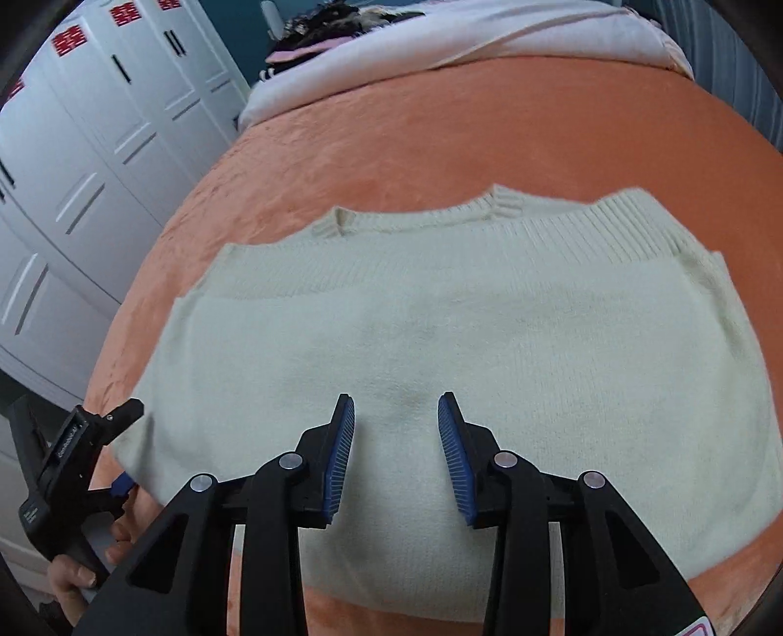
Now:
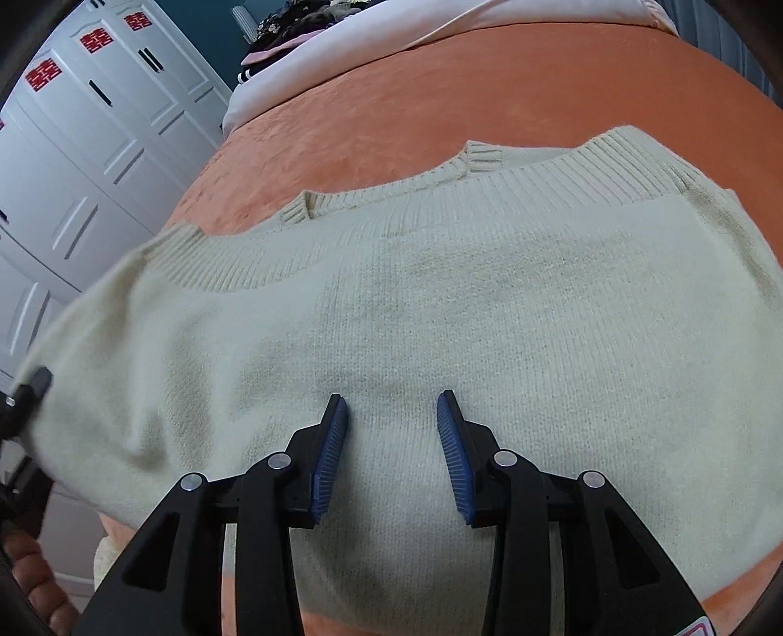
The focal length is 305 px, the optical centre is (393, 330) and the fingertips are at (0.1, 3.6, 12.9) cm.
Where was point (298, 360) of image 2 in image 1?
[337, 369]
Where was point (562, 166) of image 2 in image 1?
[575, 221]
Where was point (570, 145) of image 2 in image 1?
[584, 200]
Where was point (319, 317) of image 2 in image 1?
[358, 333]
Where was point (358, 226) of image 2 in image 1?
[394, 253]
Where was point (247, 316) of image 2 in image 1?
[285, 321]
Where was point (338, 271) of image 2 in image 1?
[377, 294]
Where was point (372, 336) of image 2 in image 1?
[404, 353]
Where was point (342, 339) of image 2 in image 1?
[378, 353]
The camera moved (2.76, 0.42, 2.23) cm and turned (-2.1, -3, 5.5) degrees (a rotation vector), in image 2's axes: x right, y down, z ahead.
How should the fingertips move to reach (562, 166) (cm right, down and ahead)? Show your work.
Same point in image 1: (575, 221)
Lens distortion: large, but it has little effect on this depth
With the camera's turn undone = (575, 221) rotated by (2.1, 3, -5.5) degrees = (588, 186)
Shift in x = 588 - 562 = 26 px
Pixels from centre = 588 - 393 = 195 px
Depth = (focal length × move right - pixels from centre × move ahead) / shift = (305 × 2.76 - 195 × 2.23) / 26 = (841.8 - 434.85) / 26 = 406.95 / 26 = 15.7 cm
Right of the camera ≈ 11.2 cm
Down from the camera ≈ -10.9 cm
From the fingertips = (right, down, depth) - fingertips = (11.2, -10.9, 15.7) - (0.1, 3.6, 12.9) = (11.1, -14.5, 2.8) cm
Between the fingers? no
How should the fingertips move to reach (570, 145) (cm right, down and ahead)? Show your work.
Same point in image 1: (584, 200)
Lens distortion: too large to triangulate
Depth by eye ≈ 17.4 cm
Right of the camera ≈ 13.7 cm
Down from the camera ≈ -14.4 cm
From the fingertips = (right, down, depth) - fingertips = (13.7, -14.4, 17.4) - (0.1, 3.6, 12.9) = (13.6, -18.0, 4.5) cm
Between the fingers? no
